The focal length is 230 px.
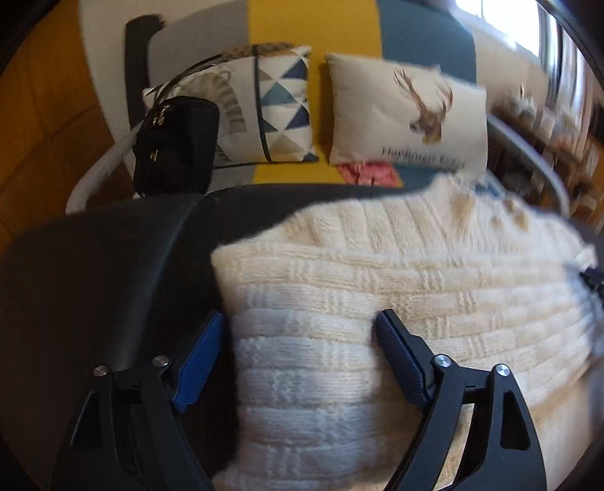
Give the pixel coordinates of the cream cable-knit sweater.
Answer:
(396, 286)

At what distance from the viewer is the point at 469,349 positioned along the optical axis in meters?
0.087

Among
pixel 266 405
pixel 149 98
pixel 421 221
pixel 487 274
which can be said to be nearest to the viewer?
pixel 266 405

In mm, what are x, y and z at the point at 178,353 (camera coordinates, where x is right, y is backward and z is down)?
(-47, -75, 39)

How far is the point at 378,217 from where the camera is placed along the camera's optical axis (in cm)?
15.0

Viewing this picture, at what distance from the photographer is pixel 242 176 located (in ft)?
1.876

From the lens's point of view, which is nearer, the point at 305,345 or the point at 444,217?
the point at 305,345

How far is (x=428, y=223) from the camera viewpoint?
146 millimetres

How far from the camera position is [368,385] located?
8.6 centimetres

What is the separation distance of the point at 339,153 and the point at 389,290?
0.526m

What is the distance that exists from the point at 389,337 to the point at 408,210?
0.101 meters

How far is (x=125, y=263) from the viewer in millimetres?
167

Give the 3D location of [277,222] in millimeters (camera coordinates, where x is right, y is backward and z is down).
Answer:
(-17, -184, -24)

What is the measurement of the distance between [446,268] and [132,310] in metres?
0.218

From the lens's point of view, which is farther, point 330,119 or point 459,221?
point 330,119

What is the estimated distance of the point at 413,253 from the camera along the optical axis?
0.419ft

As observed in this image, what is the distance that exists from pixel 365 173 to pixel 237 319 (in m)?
0.518

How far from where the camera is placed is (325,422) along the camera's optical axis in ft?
0.245
